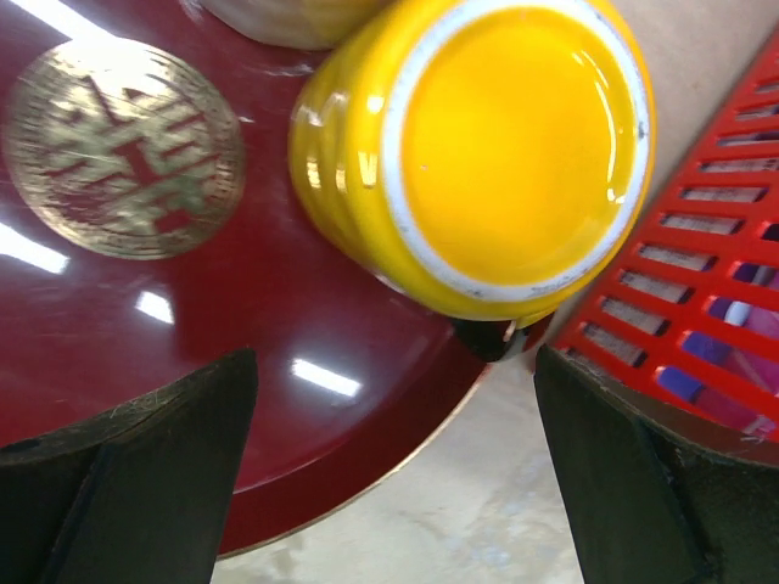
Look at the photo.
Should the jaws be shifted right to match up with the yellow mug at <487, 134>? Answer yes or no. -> yes
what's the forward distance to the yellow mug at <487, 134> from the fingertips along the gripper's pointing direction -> approx. 13 mm
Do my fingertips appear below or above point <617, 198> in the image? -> below
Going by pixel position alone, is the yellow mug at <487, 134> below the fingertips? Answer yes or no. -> no
